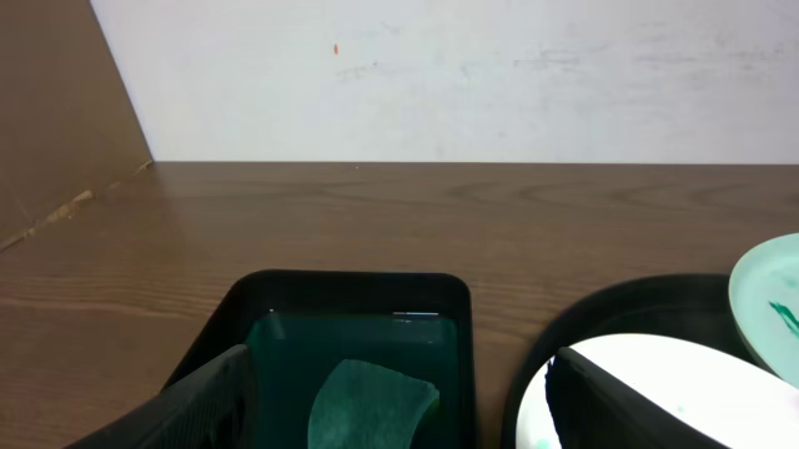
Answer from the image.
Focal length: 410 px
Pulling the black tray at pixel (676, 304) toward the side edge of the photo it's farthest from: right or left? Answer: left
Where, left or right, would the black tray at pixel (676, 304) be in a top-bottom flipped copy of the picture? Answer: right
